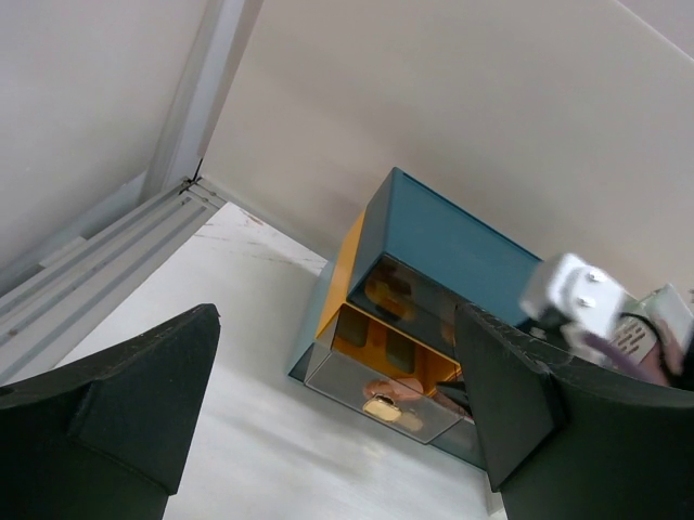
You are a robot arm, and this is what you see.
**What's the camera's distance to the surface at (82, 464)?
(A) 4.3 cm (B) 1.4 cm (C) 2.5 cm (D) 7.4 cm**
D

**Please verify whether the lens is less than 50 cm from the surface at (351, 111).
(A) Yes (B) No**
B

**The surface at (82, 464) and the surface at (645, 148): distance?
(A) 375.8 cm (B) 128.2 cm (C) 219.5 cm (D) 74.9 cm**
D

